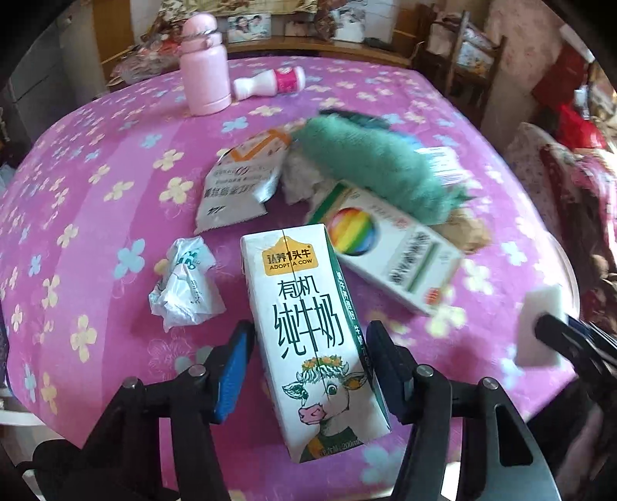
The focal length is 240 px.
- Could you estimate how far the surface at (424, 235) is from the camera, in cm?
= 14.4
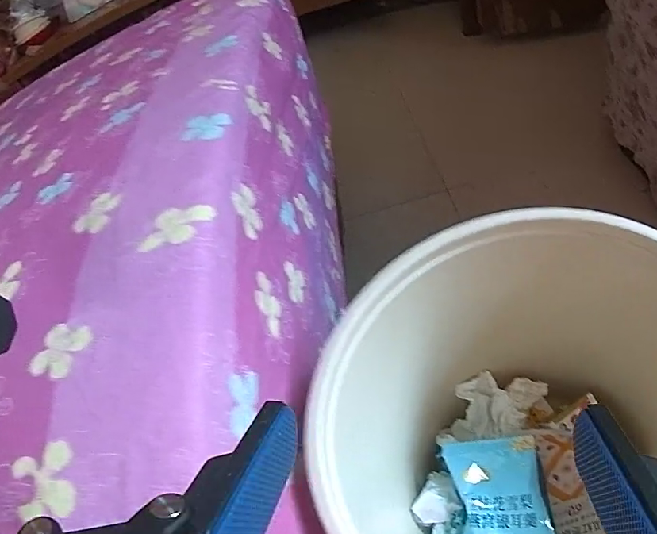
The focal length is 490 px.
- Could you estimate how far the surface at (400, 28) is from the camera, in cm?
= 140.0
